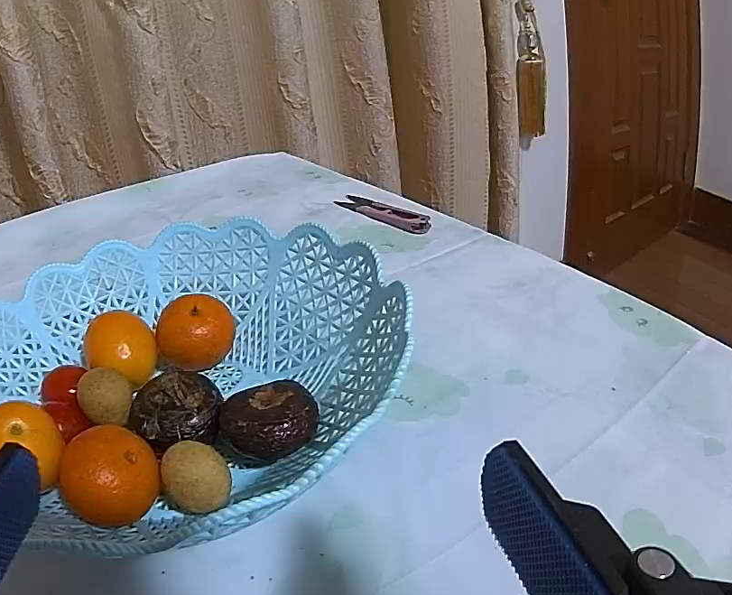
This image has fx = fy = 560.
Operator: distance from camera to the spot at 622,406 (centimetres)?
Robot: 23.0 cm
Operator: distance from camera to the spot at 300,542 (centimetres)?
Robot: 18.3 cm
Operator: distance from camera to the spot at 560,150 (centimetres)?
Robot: 140.4 cm
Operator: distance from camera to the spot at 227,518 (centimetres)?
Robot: 12.7 cm
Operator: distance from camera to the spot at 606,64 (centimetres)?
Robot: 142.7 cm
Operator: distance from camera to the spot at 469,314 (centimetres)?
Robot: 30.4 cm
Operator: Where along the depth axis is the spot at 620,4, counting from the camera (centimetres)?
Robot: 138.9 cm
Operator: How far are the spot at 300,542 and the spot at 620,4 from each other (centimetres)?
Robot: 174.5 cm
